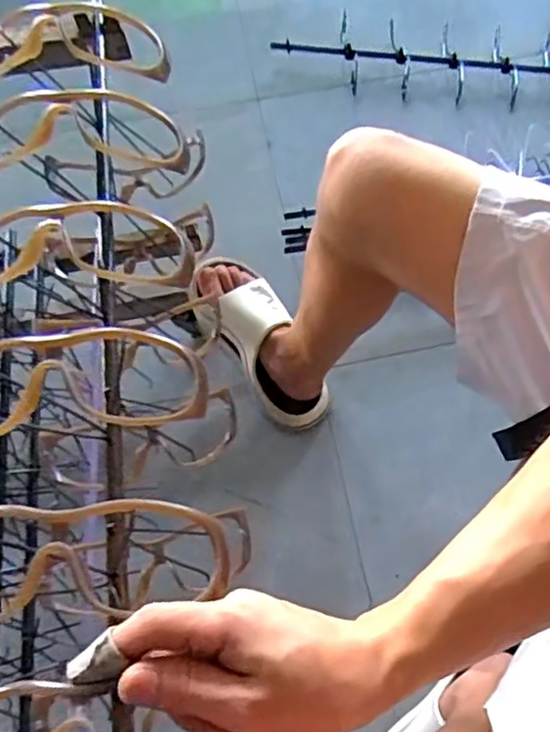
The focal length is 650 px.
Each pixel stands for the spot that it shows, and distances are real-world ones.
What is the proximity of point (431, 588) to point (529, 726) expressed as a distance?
178 millimetres

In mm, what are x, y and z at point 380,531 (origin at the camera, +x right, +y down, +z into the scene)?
(138, 213, 807)

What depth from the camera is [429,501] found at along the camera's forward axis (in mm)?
816

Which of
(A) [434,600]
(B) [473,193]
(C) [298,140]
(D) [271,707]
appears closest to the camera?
(D) [271,707]

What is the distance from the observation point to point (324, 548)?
0.800 meters

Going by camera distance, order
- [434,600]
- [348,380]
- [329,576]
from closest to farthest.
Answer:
[434,600]
[329,576]
[348,380]

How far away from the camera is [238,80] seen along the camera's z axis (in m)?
1.174

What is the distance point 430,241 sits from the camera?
19.75 inches

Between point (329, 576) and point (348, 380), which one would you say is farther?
point (348, 380)

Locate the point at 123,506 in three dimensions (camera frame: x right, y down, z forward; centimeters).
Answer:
(-6.9, 6.8, 31.8)

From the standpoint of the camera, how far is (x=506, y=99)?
1.115 m

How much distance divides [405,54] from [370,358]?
59.3 cm

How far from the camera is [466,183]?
0.485m

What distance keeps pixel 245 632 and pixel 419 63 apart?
1112 mm

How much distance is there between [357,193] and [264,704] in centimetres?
35.7

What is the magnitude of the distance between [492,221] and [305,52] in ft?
2.839

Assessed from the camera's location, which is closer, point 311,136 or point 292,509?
point 292,509

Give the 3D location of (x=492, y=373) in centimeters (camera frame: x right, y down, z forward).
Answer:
(18.3, 0.7, 52.4)

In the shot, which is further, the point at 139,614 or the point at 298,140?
the point at 298,140

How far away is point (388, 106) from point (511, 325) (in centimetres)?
78.6

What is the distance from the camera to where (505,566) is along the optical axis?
30.3 centimetres

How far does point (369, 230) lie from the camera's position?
1.641 feet

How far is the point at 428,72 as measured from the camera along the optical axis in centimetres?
115.3
